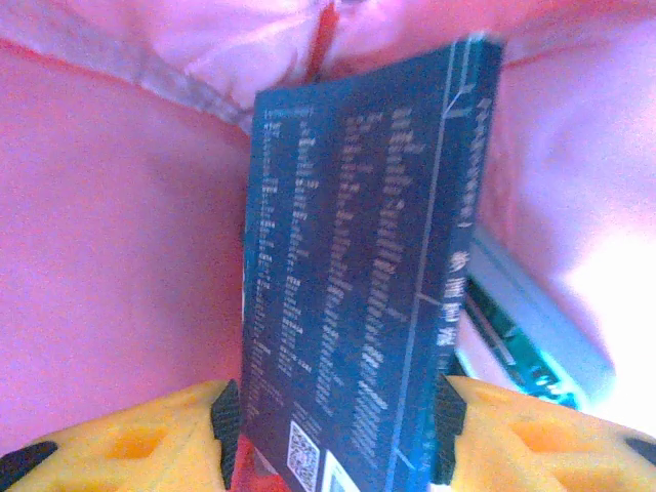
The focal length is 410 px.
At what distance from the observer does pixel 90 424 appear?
0.227 ft

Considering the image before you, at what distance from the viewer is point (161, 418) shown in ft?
0.23

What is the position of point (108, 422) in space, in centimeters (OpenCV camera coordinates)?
(-3.8, 3.0, 6.9)

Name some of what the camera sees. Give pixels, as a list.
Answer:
- navy book (349,256)
- code square (302,448)

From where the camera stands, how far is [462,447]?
0.243 feet

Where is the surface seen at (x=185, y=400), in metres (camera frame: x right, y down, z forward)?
(-0.028, 0.029, 0.079)

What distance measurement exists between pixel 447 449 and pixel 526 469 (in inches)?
1.25

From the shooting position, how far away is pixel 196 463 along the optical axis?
67 mm

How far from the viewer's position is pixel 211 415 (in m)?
0.07

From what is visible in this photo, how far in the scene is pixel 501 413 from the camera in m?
0.07

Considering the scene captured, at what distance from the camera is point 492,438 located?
0.06 meters

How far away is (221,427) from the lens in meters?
0.08
